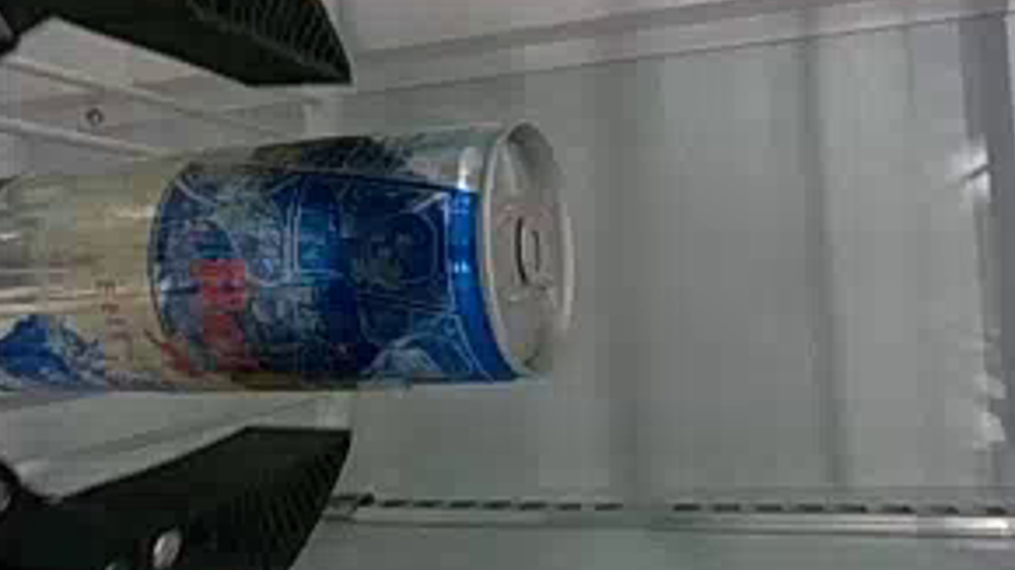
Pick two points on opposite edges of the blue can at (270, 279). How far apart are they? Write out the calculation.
Actual size ≈ 4.7 cm
Endpoints: (264, 146), (275, 387)
Size in pixels = √((275 − 264)² + (387 − 146)²) = 241 px
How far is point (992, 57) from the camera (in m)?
0.277
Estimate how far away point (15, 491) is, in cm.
9.3
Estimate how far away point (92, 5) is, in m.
0.116
